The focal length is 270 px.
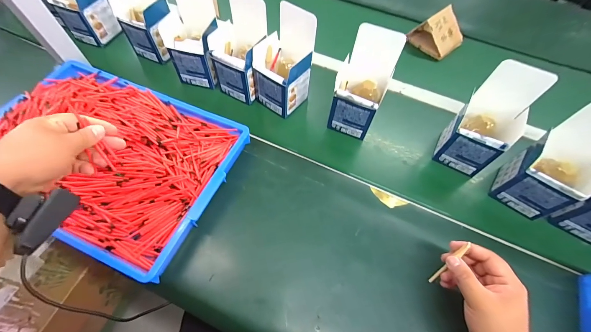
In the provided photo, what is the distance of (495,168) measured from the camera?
52.4cm

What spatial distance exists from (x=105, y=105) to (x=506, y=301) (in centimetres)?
67.6

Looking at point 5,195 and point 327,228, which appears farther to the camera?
point 327,228

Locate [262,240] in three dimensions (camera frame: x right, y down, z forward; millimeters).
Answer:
(-58, 130, 470)

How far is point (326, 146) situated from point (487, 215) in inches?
12.79

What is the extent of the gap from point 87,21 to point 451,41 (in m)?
0.864

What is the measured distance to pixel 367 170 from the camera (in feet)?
1.792

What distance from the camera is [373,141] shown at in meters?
0.547

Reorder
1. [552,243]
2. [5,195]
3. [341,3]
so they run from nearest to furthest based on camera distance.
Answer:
[5,195], [552,243], [341,3]

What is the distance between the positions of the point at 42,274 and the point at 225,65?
2.402 ft

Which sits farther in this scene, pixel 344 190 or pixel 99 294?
pixel 99 294

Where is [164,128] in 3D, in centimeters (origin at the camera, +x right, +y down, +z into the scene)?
(-23.7, -6.7, 48.7)

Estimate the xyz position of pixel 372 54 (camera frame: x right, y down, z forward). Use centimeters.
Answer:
(13.6, -19.7, 47.4)

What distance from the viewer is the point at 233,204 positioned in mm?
475

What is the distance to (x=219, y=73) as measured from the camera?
552 mm

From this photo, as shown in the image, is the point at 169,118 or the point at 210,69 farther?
the point at 210,69

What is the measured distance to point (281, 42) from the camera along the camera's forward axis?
53.8 cm

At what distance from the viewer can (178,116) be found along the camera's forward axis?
51.2cm

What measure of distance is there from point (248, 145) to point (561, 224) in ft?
1.832

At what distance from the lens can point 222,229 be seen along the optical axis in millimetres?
459

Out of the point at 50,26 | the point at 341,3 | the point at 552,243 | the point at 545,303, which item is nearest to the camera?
the point at 545,303

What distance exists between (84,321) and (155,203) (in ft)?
2.079

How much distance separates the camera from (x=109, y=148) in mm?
389
